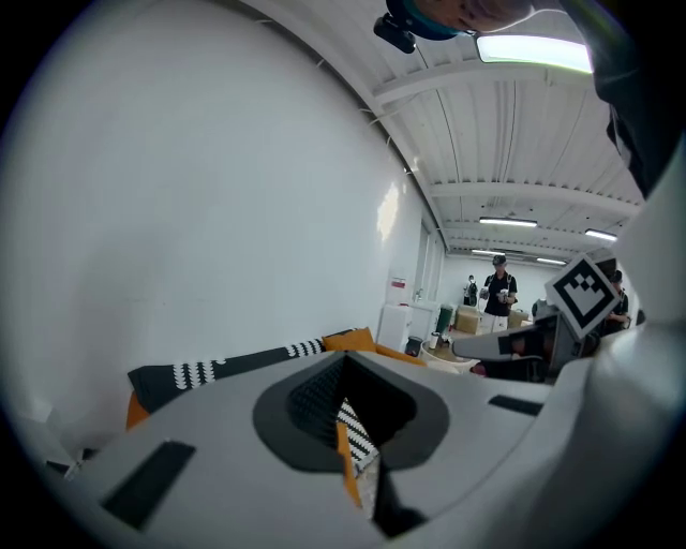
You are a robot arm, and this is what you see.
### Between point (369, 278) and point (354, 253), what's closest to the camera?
point (354, 253)

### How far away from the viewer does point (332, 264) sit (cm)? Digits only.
106

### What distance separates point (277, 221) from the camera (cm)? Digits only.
74

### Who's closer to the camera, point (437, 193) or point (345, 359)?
point (345, 359)

